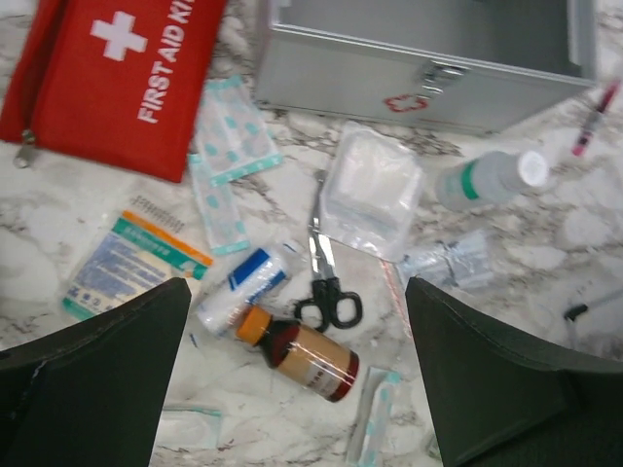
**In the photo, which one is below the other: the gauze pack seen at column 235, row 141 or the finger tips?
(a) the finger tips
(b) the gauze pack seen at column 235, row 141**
(a)

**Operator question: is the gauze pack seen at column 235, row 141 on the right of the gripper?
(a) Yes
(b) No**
(b)

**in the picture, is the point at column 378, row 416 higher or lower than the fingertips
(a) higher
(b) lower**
(b)

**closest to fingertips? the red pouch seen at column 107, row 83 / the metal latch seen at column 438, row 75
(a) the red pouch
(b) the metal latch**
(b)

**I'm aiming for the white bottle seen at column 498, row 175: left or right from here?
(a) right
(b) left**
(a)

